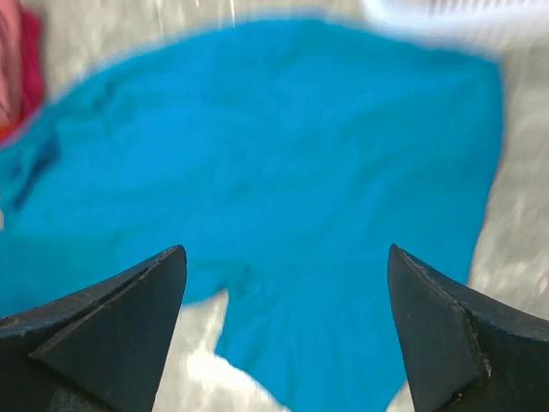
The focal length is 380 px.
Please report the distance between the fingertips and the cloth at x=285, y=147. The cloth at x=285, y=147 is 0.248 meters away.
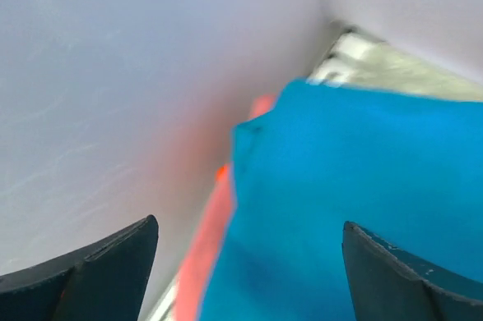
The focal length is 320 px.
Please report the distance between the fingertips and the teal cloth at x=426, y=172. The teal cloth at x=426, y=172 is 0.107 meters away.
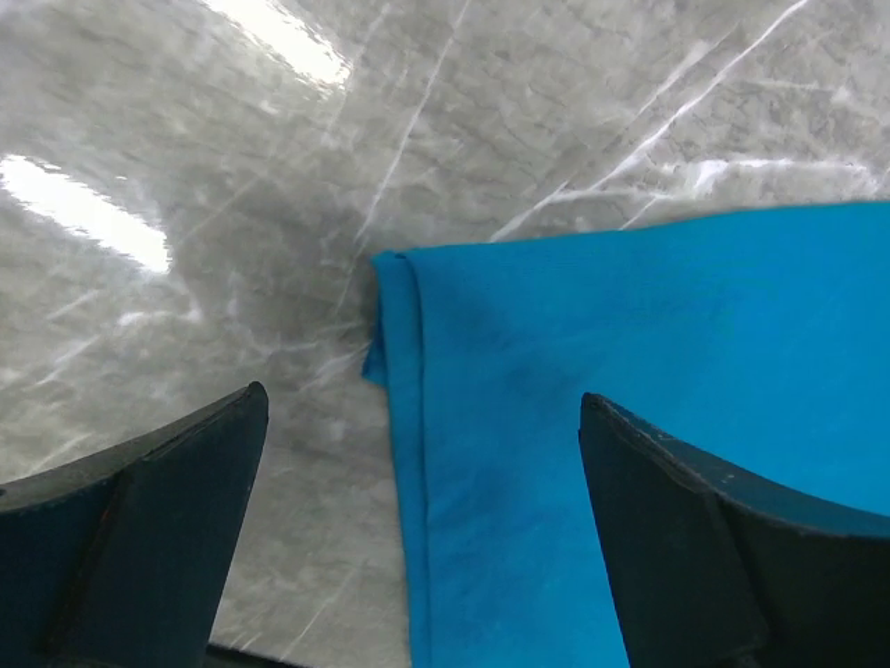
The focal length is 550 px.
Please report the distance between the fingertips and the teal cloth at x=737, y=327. The teal cloth at x=737, y=327 is 0.161 meters away.
